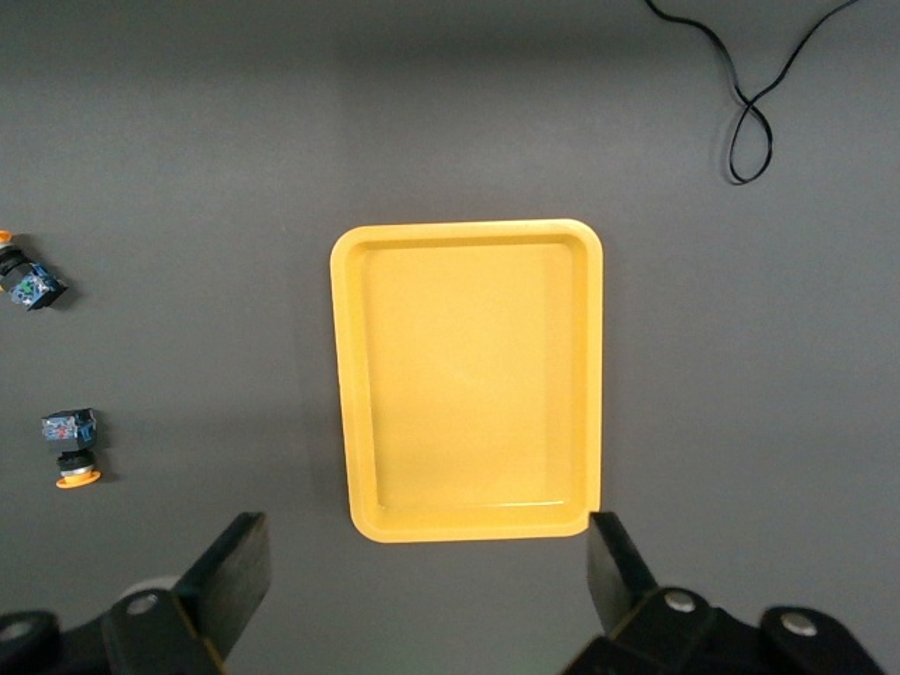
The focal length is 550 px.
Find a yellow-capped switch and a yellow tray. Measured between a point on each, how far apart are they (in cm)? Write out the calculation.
Yellow-capped switch: at (71, 447), depth ≈ 57.1 cm
Yellow tray: at (467, 381), depth ≈ 57.4 cm
Gap across the image ≈ 42.6 cm
Depth gap = 57.4 − 57.1 = 0.3 cm
Straight-line distance = √(gap across the image² + depth gap²) = √(42.6² + 0.3²) = 42.6 cm
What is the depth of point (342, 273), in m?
0.525
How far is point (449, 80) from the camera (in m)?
0.523
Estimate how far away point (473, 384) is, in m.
0.574
